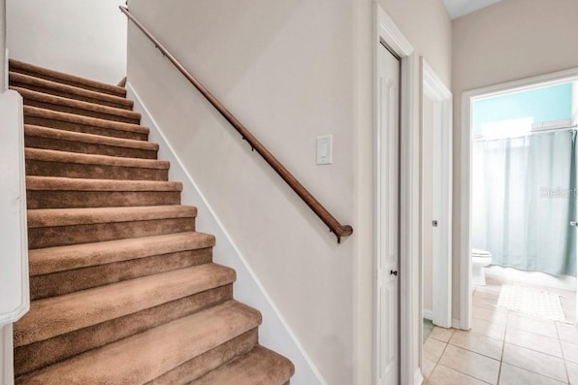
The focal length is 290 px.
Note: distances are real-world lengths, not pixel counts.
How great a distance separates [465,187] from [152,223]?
2600 mm

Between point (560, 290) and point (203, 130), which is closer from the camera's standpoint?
point (203, 130)

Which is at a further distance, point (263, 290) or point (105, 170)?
point (105, 170)

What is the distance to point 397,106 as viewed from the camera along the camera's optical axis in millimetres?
1736

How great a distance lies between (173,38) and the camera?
2.43m

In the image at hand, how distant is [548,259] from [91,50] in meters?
6.64

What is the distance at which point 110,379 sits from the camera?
1.07 m

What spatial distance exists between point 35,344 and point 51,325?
76 mm

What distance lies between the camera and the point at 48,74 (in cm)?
268

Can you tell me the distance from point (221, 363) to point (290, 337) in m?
0.36

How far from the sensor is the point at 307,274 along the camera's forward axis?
1.45 metres

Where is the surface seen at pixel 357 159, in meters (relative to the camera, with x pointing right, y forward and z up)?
(0.31, 1.28, 0.15)

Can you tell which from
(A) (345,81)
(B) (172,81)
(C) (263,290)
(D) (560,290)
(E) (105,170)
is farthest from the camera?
(D) (560,290)

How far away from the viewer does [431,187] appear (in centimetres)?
270

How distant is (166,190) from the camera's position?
2183 millimetres

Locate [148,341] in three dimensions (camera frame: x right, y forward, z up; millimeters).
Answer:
(-645, 1309, -687)

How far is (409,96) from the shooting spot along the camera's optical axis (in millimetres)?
1733

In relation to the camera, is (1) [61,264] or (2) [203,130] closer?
(1) [61,264]

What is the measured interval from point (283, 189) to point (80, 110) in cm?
212

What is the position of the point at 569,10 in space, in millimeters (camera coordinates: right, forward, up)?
(2078, 2123, 1349)

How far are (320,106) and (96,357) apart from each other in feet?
4.84

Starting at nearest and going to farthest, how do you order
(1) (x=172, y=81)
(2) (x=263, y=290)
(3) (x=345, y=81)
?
(3) (x=345, y=81), (2) (x=263, y=290), (1) (x=172, y=81)

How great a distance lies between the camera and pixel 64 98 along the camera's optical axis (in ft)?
7.99
